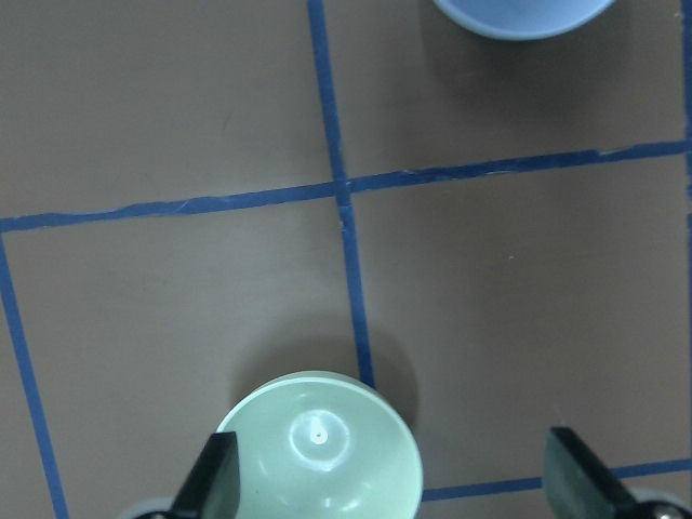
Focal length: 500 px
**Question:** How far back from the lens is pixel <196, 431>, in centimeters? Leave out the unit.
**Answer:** 36.7

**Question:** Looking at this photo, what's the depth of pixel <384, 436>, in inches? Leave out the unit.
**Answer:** 13.3

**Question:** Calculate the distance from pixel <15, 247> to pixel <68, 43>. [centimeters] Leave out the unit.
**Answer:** 14.0

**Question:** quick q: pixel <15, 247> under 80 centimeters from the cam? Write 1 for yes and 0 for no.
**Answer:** 1

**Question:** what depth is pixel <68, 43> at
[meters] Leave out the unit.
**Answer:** 0.321

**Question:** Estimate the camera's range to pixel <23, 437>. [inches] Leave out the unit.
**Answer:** 14.4

